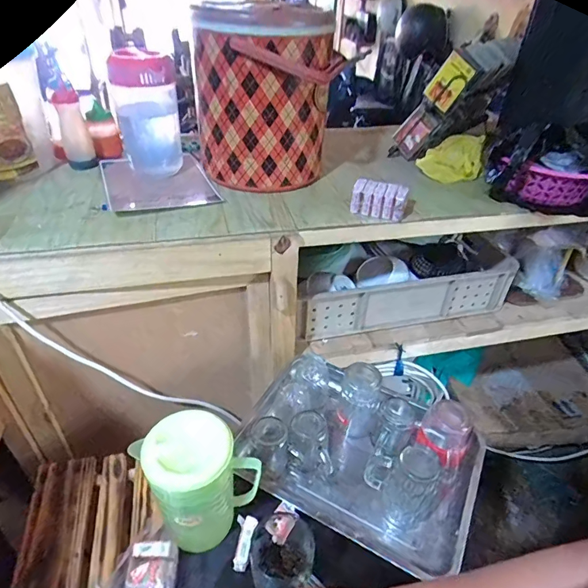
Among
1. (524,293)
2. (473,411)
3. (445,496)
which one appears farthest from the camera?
(473,411)

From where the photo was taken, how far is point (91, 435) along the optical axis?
3.146 ft

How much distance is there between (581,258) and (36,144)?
1.419 m

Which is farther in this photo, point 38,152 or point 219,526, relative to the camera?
point 38,152

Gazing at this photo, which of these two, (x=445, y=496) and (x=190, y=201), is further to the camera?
(x=190, y=201)

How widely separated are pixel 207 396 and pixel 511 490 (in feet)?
3.730

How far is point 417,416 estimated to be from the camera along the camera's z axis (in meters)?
0.784

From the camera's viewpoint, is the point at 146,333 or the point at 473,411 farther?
the point at 473,411

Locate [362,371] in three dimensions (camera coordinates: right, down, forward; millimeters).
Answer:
(123, 140, 767)

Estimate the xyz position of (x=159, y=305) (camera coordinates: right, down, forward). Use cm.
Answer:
(-26.1, 2.2, 82.9)

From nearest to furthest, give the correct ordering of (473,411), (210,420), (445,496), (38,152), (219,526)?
1. (210,420)
2. (219,526)
3. (445,496)
4. (38,152)
5. (473,411)

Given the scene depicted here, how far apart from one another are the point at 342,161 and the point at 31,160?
72.1cm

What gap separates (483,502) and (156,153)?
1.485 metres

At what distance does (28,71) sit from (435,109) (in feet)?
2.909

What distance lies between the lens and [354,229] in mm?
791

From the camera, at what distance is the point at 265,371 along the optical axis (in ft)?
3.153

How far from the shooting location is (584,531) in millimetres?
1411

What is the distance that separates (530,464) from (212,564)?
1.260 m

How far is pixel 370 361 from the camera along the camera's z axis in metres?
1.041

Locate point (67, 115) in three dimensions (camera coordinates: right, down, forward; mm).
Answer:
(-485, -381, 912)

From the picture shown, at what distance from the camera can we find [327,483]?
2.333 ft

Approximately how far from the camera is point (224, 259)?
765 millimetres

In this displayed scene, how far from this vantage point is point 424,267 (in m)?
1.086
